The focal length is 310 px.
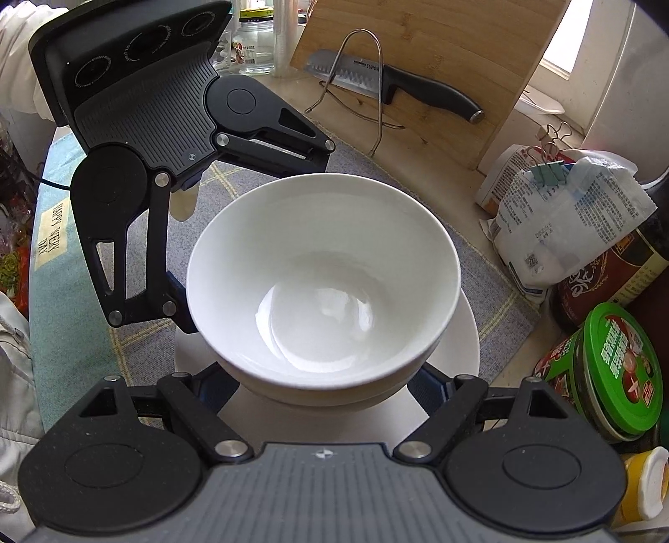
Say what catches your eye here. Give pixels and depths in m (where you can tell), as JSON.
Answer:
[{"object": "cutting board", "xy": [427, 71], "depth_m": 0.257}, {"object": "knife", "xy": [402, 79], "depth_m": 0.266}, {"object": "plate", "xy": [460, 347], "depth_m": 0.169}, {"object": "wire rack", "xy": [364, 75]}]

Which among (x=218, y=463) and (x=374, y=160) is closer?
(x=218, y=463)

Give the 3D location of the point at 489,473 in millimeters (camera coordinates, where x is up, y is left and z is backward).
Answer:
(-35, -31, -44)

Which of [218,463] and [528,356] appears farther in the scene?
[528,356]

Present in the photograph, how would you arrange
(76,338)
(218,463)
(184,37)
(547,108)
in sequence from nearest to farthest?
(218,463), (184,37), (76,338), (547,108)

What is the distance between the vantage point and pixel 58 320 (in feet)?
0.683

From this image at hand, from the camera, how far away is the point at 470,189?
327 millimetres

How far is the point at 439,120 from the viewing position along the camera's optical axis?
0.869 ft

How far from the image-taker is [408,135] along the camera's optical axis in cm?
38.6

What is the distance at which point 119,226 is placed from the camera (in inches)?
4.68

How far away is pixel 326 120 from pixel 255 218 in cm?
33.2

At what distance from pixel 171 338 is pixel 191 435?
16.7 cm

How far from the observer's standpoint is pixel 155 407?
86mm

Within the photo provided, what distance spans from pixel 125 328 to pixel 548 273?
34.3 cm

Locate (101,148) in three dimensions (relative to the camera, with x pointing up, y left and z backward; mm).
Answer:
(66, 107, -110)

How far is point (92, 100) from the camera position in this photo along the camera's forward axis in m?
0.100

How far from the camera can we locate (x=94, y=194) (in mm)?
112
